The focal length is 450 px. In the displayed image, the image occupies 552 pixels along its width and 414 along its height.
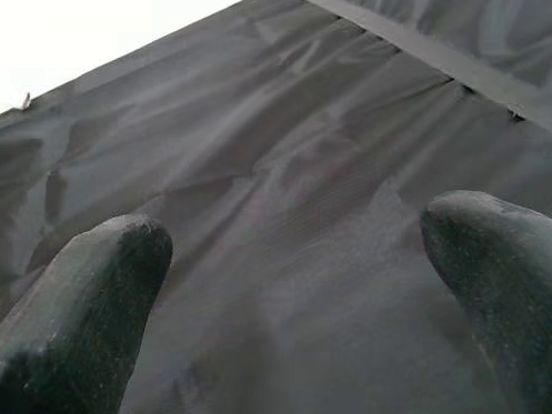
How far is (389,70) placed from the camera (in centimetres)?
29.4

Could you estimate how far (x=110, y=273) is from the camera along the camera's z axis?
0.07 m

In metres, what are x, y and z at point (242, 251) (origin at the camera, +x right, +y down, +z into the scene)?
(-0.015, 0.019, 0.198)

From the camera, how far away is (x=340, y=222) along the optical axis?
19.6 centimetres

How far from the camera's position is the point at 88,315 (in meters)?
0.07

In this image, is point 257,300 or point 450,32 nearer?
point 257,300

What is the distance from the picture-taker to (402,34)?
0.33 metres

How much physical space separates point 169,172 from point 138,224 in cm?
18.6

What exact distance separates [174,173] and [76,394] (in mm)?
212

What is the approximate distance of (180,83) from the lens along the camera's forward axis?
0.39 metres

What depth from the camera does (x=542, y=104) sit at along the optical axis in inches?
8.49

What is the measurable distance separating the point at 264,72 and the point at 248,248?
200 mm

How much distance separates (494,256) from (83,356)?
67 millimetres

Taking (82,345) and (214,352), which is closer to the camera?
(82,345)

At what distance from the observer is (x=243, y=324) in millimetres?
171

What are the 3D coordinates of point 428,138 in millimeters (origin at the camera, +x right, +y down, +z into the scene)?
(76, -34, 224)

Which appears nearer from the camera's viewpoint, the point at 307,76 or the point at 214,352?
the point at 214,352

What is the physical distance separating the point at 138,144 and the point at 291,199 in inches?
5.83

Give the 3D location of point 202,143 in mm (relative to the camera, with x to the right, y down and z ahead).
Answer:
(-48, -41, 289)

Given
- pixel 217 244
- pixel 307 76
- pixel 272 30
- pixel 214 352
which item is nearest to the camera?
pixel 214 352

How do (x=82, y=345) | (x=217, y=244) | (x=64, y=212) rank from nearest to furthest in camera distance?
(x=82, y=345) → (x=217, y=244) → (x=64, y=212)

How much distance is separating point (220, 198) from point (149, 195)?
0.05m

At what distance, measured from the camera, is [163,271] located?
101mm
